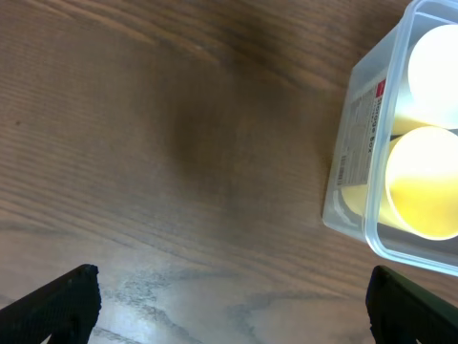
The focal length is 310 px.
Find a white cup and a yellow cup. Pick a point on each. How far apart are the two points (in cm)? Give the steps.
White cup: at (452, 81), depth ~ 22.3 cm
Yellow cup: at (433, 182), depth ~ 24.1 cm
Offset in the image plane ~ 7.4 cm
Depth offset = 24.1 - 22.3 = 1.8 cm
Straight-line distance = sqrt(offset in the image plane**2 + depth offset**2) = sqrt(7.4**2 + 1.8**2) = 7.6 cm
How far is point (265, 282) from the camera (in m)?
0.28
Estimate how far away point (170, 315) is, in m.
0.27
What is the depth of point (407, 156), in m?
0.23
